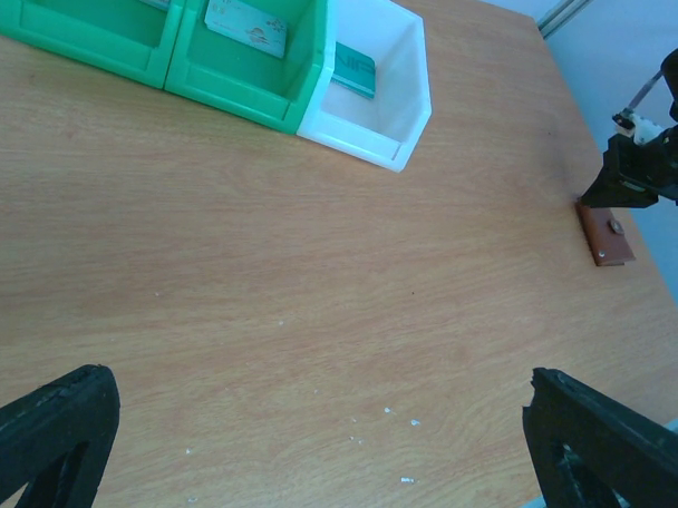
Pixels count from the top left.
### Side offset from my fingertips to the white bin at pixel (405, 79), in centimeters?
8.8 cm to the right

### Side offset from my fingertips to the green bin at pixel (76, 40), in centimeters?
20.0 cm to the left

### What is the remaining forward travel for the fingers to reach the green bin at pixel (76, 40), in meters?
approximately 0.308 m

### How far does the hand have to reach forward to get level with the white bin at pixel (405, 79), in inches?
approximately 17.1 in

